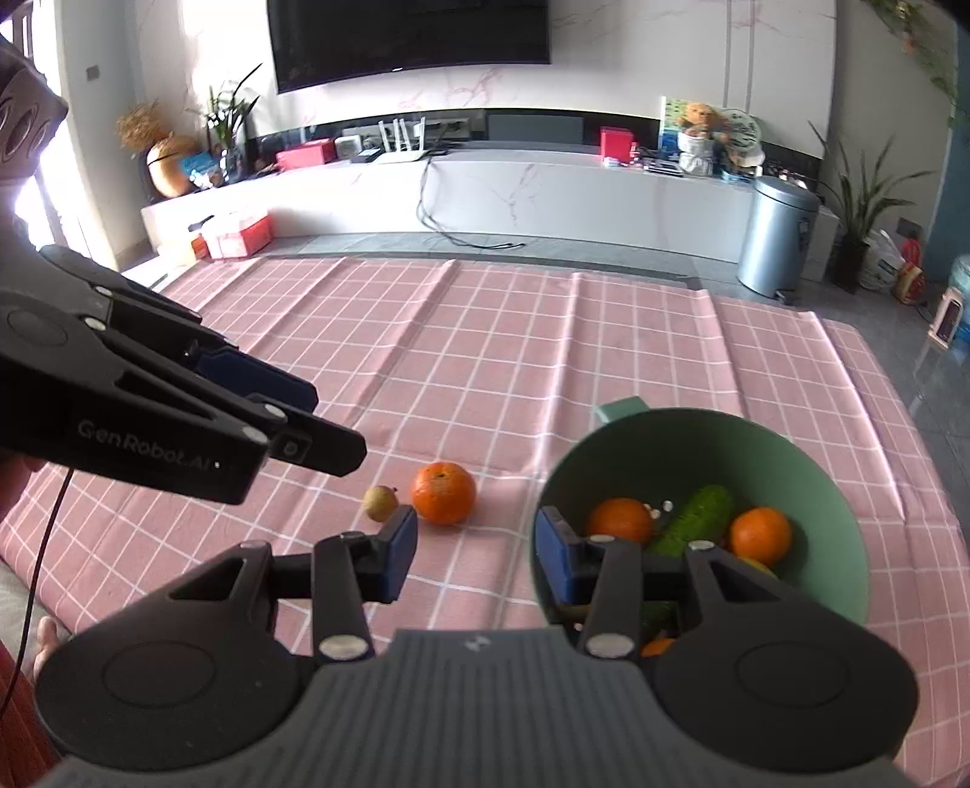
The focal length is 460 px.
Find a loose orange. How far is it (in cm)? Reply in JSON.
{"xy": [444, 493], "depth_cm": 29.0}
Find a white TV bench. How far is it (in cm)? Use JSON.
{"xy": [546, 182], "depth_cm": 153.8}
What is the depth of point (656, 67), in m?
1.30
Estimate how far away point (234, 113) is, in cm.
163.1
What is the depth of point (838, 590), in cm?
18.3
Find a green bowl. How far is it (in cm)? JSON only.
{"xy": [806, 487], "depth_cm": 22.9}
